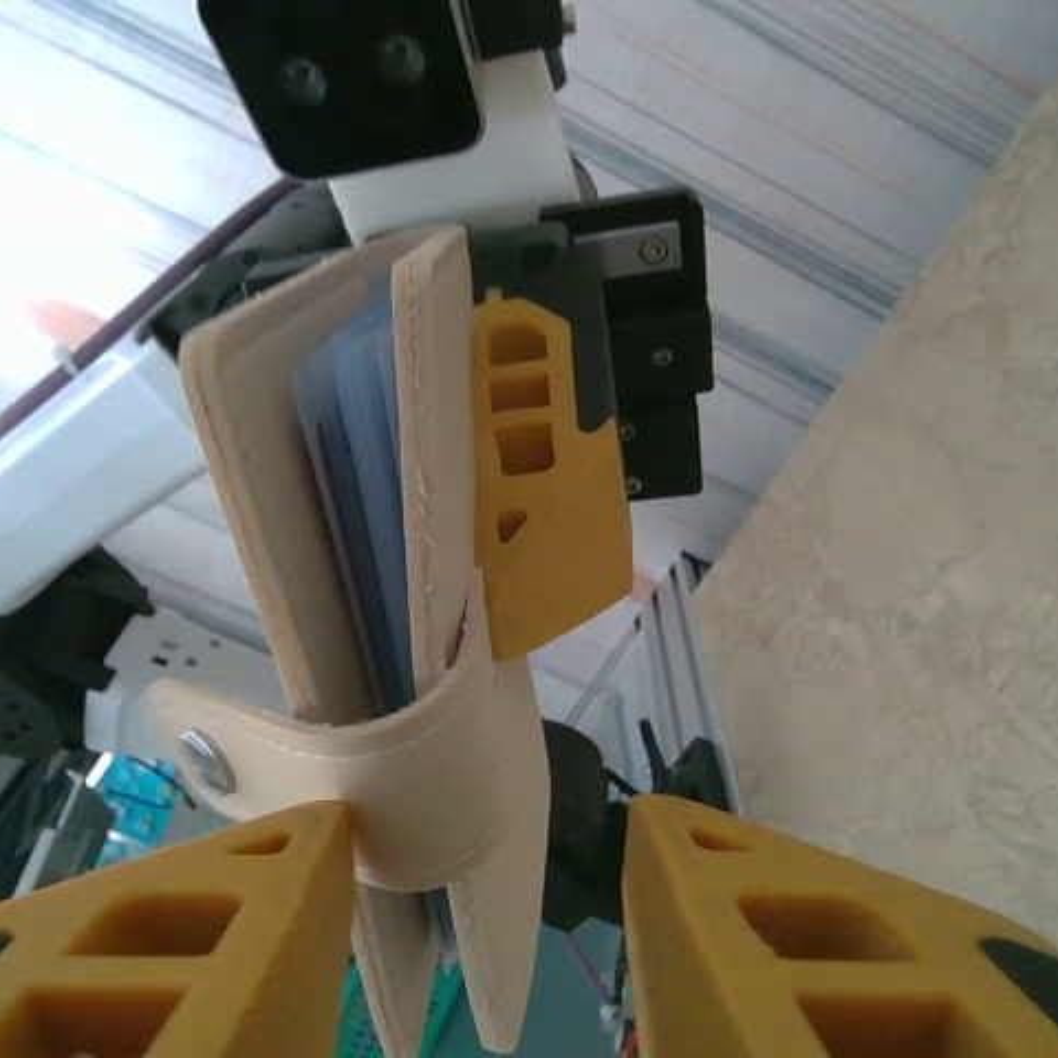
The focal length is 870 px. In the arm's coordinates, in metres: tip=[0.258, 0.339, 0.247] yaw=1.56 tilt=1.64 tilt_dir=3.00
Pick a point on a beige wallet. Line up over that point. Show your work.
Beige wallet: at (444, 776)
Where the gripper would land: (492, 836)
Offset right in the image: about 0.004 m
Offset up in the image: about 0.001 m
Image right, in the arm's axes = (cos(yaw), sin(yaw)) = (cos(1.56), sin(1.56)) = (0.011, 1.000)
Image up, in the arm's axes = (-sin(yaw), cos(yaw)) = (-1.000, 0.011)
Move = offset right * image right + offset up * image up = 0.004 * (0.011, 1.000) + 0.001 * (-1.000, 0.011) = (-0.001, 0.004) m
New position = tip + move = (0.258, 0.339) + (-0.001, 0.004) = (0.257, 0.343) m
Length of the move = sqrt((-0.001)^2 + 0.004^2) = 0.004 m
Already lined up (within 0.02 m)? 0.004 < 0.02, so yes
